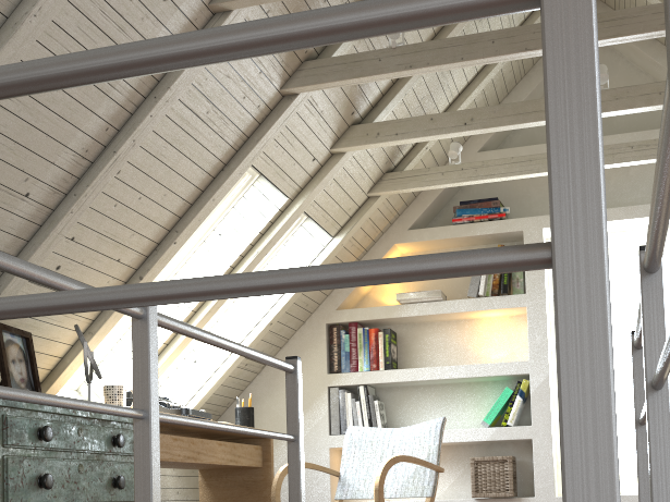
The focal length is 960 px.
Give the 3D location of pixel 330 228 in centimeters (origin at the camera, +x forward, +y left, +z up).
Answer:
(451, 2, 10)

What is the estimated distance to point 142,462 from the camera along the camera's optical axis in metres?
1.53

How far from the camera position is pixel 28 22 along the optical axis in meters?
2.37

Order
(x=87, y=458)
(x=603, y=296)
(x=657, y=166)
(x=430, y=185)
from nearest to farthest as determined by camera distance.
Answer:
(x=603, y=296), (x=657, y=166), (x=87, y=458), (x=430, y=185)

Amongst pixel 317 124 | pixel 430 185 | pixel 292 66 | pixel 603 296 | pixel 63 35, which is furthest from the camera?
pixel 430 185

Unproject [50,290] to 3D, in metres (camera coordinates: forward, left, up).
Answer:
(3.18, 0.94, -0.13)

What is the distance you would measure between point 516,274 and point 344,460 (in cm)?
142

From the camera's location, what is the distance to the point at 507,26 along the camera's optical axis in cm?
449

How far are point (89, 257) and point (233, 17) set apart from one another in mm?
907

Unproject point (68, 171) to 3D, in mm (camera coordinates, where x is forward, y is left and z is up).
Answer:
(2877, 775, 224)

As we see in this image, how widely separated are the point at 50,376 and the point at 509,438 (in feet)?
7.41

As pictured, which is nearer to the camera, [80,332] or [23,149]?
[23,149]

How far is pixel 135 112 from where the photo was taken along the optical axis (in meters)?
2.93

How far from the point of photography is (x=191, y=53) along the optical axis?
696 mm

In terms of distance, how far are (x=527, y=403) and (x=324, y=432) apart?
1057 mm

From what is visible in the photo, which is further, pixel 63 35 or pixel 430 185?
pixel 430 185

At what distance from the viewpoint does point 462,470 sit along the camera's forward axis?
15.9ft

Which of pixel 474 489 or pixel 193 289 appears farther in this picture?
pixel 474 489

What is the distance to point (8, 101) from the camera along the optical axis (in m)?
2.54

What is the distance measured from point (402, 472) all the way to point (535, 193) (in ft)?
6.26

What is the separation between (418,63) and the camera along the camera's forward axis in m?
3.32

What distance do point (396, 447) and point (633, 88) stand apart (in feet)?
5.36

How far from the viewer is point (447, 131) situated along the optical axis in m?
3.88
